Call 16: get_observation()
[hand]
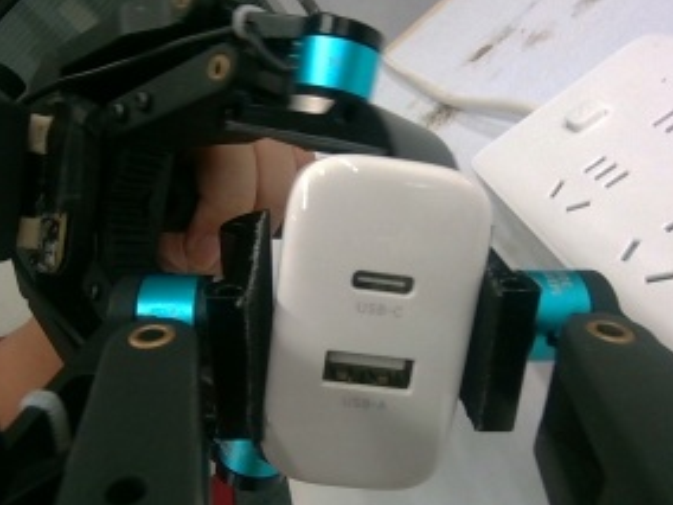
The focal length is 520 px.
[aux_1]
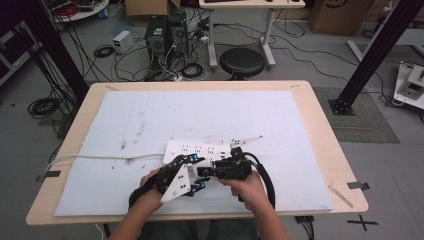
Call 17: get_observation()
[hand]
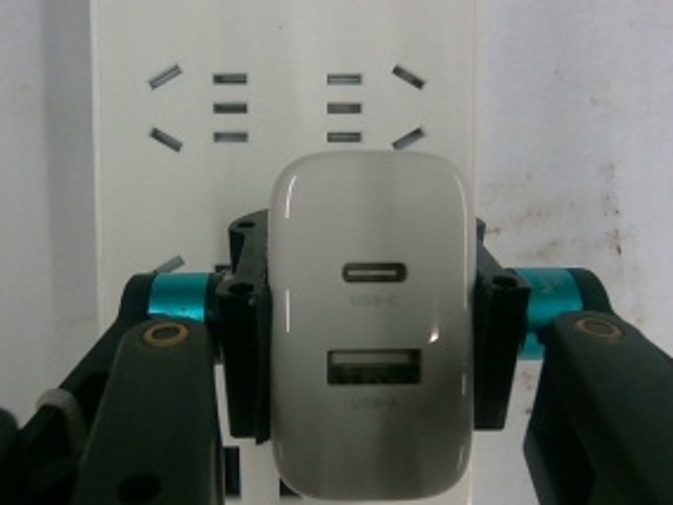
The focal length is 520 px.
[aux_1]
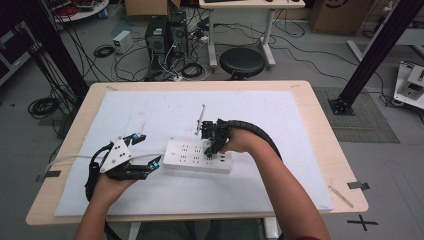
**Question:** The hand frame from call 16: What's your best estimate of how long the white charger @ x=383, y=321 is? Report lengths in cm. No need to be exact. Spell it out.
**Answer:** Six centimetres

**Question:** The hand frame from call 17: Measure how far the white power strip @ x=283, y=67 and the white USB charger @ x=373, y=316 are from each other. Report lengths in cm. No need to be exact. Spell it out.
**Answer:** Seven centimetres

